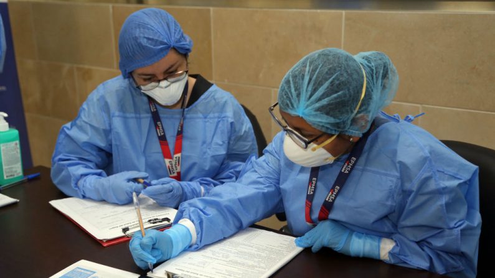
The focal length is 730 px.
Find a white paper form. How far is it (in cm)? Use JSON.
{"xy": [111, 215], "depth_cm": 171.6}
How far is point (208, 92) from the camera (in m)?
1.946
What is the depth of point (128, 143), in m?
1.910
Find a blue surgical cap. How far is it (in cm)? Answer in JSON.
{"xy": [339, 89], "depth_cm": 145.1}
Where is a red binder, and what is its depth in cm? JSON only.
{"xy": [109, 240], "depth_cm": 159.3}
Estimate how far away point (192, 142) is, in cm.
191.6
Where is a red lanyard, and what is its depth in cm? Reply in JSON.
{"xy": [164, 142], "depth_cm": 191.0}
